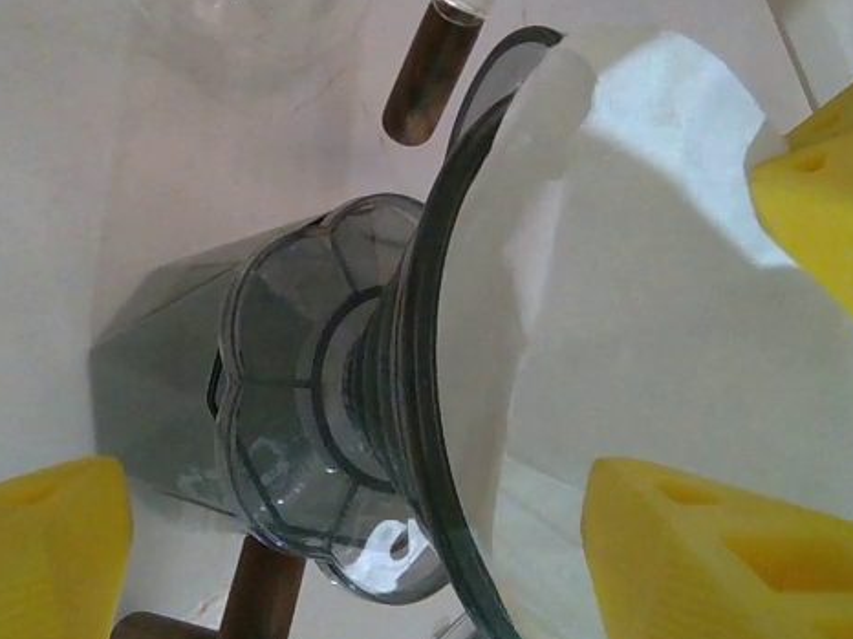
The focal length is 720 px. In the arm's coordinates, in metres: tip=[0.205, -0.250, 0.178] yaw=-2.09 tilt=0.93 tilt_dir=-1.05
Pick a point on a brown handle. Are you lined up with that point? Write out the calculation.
Brown handle: at (449, 30)
Where the gripper would land if it went straight down: (64, 476)
Gap right in the image ≈ 0.091 m
Gap up in the image ≈ 0.143 m
Image right, in the arm's axes = (cos(yaw), sin(yaw)) = (cos(-2.09), sin(-2.09)) = (-0.496, -0.868)
Image up, in the arm's axes = (-sin(yaw), cos(yaw)) = (0.868, -0.496)
Move = gap right × image right + gap up × image up = 0.091 × (-0.496, -0.868) + 0.143 × (0.868, -0.496) = (0.079, -0.150) m
New position = tip + move = (0.205, -0.250) + (0.079, -0.150) = (0.284, -0.400) m
Length of the move = √(0.079² + (-0.150)²) = 0.170 m
Lined up (within 0.02 m)? 0.170 ≥ 0.02, so no
